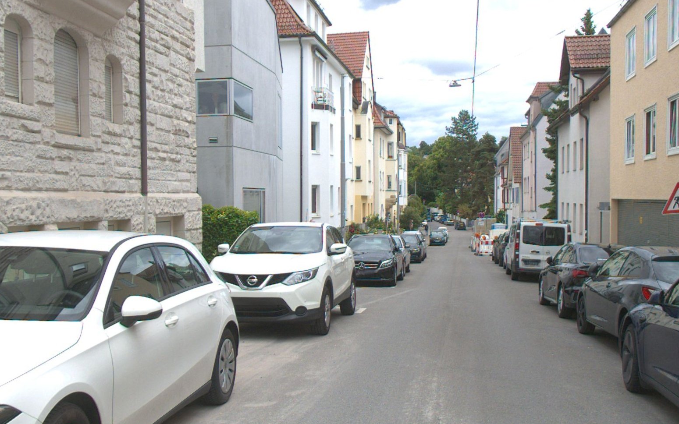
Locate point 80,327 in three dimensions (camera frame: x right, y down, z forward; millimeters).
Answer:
(-1407, 600, 3787)

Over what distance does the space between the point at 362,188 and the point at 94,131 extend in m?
45.5

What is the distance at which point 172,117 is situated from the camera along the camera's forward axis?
14.3 metres

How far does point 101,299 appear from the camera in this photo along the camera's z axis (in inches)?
160

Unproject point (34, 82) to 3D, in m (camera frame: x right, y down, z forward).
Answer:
(-4.25, -1.72, 9.73)

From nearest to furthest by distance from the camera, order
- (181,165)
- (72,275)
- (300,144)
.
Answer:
(72,275) → (181,165) → (300,144)

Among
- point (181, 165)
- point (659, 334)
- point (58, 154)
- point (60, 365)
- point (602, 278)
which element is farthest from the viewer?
point (181, 165)

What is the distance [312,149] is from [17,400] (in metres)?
38.0

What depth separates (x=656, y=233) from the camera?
874 inches

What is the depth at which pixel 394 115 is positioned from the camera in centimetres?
7454

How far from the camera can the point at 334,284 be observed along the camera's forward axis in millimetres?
10518

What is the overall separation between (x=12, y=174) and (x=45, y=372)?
6.63 m

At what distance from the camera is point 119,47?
1207 cm

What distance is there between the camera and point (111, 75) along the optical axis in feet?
40.1

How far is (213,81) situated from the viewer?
22.3 m

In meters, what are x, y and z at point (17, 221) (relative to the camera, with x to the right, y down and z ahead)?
(-4.19, 0.12, 9.07)

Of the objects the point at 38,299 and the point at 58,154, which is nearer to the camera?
the point at 38,299

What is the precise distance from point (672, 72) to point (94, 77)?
15699mm

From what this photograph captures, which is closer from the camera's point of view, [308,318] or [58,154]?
[308,318]

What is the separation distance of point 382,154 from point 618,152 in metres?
46.6

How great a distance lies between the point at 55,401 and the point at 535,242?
22059 millimetres

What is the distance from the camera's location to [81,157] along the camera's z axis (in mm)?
10831

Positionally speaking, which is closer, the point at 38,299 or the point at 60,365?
the point at 60,365
